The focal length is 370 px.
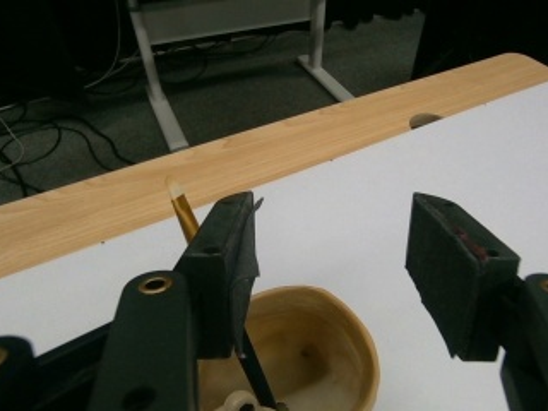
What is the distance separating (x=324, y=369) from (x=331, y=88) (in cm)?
159.8

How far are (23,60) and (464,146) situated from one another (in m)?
1.519

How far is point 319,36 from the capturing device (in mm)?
1620

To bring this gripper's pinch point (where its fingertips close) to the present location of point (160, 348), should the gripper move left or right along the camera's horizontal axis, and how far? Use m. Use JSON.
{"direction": "left", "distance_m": 0.033}

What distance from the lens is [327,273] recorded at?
0.262 m

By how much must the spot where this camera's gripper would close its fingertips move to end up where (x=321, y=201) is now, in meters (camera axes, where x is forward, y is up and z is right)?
(0.195, 0.011, 0.023)

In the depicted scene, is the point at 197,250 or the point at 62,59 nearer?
the point at 197,250

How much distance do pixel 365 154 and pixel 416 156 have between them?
48 mm

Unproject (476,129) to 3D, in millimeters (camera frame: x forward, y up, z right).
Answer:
(368, 78, 209)

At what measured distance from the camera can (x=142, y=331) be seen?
58 mm

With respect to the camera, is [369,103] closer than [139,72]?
Yes

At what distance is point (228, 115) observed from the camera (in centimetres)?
155.4

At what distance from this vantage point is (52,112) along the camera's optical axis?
62.97 inches

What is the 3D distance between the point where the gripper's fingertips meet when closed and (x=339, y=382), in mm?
120

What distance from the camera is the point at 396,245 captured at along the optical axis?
27.7 centimetres

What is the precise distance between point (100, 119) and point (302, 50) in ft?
3.427

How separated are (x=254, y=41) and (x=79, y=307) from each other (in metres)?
1.997

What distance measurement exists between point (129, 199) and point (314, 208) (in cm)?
16.5

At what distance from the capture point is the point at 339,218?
0.295m

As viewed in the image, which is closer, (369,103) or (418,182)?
(418,182)

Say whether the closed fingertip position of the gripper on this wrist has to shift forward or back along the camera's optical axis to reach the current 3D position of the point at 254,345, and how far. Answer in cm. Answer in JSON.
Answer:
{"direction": "forward", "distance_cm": 8.2}

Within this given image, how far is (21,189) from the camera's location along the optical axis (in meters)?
1.296

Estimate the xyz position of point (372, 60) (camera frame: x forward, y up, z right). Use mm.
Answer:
(1871, 741, 506)

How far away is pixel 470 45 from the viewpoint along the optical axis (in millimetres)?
1169

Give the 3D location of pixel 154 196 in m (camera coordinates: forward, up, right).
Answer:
(0.341, 0.008, -0.106)

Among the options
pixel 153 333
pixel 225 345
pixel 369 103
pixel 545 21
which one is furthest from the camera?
pixel 545 21

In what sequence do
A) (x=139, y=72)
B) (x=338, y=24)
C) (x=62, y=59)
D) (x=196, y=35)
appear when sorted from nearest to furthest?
(x=62, y=59) < (x=196, y=35) < (x=139, y=72) < (x=338, y=24)
